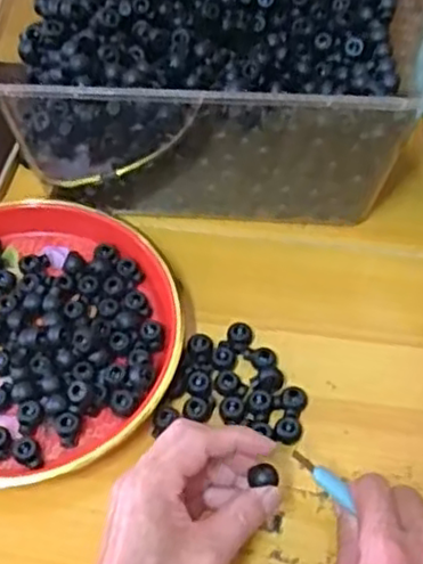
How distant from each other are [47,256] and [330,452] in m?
0.24

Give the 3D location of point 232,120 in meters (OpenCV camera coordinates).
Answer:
(0.013, -0.103, 0.487)

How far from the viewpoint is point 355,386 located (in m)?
0.51

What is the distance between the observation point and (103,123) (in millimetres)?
498

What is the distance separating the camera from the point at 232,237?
576mm

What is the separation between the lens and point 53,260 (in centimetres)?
55.8

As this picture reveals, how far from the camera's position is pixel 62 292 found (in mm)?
535

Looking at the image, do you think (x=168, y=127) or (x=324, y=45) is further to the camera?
(x=324, y=45)

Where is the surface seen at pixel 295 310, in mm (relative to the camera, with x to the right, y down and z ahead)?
(60, 20, 547)

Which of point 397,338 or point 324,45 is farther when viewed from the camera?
point 324,45

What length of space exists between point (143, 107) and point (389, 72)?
18.4cm

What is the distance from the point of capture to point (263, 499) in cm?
42.5

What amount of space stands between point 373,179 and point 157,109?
16.1 centimetres

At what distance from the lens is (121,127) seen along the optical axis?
498mm

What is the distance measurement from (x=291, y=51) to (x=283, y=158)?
130 mm

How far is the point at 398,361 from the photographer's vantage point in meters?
0.52

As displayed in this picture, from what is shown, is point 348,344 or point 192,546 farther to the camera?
point 348,344

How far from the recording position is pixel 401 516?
1.356 ft

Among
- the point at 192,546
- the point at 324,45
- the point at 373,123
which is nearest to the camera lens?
the point at 192,546

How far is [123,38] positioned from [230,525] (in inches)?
13.25

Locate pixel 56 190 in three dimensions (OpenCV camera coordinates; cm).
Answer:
(-11.7, -6.9, 57.2)

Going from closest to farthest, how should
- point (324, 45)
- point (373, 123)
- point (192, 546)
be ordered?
point (192, 546) → point (373, 123) → point (324, 45)

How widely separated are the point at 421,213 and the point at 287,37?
175 millimetres
